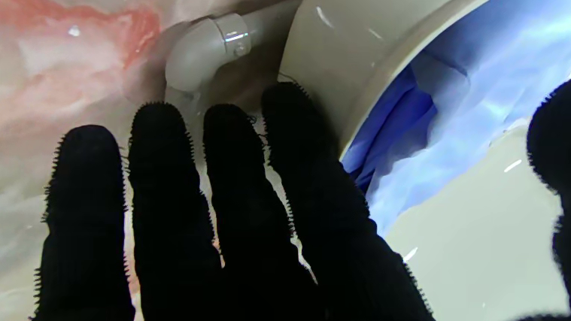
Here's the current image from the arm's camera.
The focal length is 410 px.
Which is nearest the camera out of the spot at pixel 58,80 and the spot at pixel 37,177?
the spot at pixel 58,80
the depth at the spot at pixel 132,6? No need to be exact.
133 mm
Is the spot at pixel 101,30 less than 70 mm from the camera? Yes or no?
no
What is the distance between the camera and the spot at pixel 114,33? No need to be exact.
136 mm
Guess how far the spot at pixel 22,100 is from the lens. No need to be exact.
133 mm
